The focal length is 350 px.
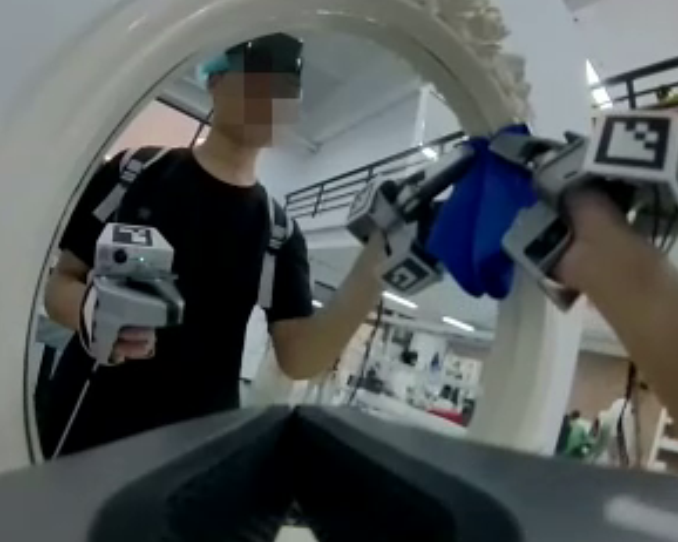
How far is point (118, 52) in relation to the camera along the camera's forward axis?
0.139 meters

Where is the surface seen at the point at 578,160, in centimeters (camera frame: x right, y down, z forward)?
(18.7, -8.0, 24.6)

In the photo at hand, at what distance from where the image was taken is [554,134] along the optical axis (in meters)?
0.513

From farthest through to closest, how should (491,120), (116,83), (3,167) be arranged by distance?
(491,120) → (116,83) → (3,167)

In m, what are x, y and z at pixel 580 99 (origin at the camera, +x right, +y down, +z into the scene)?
(0.524, -0.345, 0.641)

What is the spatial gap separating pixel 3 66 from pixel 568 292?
0.406m

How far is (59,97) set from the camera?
0.126 metres

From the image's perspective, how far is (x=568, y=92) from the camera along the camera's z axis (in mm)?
587

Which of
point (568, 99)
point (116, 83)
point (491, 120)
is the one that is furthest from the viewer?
point (568, 99)

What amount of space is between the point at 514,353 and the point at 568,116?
459 millimetres

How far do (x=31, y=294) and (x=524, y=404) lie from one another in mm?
476

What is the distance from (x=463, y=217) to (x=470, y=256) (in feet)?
0.137

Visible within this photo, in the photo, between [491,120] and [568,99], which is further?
[568,99]

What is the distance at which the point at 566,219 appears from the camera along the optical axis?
0.257 metres

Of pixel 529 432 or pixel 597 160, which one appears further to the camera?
pixel 529 432

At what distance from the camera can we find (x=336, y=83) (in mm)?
4171

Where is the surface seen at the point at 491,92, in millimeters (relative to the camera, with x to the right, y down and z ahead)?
(168, -186, 343)

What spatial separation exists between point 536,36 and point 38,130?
0.707 m

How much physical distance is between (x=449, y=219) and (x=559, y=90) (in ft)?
1.435

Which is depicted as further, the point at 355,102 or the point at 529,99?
the point at 355,102

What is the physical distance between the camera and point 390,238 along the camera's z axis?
15.09 inches

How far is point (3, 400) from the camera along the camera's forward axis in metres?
0.125

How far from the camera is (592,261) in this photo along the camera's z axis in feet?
0.797
